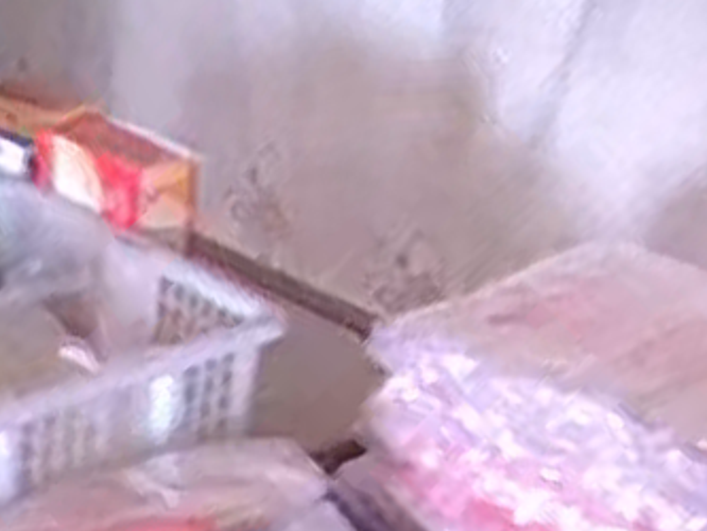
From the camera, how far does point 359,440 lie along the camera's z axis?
3.200 feet

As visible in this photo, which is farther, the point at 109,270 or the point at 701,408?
the point at 109,270

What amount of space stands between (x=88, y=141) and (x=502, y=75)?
81.9 cm

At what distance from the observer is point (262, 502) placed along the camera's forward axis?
0.854 m

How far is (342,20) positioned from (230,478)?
1.180 meters

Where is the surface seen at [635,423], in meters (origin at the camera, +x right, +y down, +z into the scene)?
(0.145, 0.082, 0.832)

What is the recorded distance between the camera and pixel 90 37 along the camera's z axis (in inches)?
88.37

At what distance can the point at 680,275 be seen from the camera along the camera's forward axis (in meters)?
0.924

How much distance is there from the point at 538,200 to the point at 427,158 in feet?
0.731

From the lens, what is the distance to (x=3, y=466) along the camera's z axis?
83.8 centimetres

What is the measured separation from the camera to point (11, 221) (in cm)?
112.2

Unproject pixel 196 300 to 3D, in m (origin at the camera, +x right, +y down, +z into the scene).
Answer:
(-0.102, 0.023, 0.999)

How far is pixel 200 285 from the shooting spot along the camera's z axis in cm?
98.6

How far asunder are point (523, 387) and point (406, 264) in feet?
2.908

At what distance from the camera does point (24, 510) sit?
788mm

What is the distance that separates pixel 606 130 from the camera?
5.248ft

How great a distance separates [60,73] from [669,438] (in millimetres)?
1641

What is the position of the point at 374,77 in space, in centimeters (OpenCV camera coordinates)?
(2.6, -23.8, 197.7)
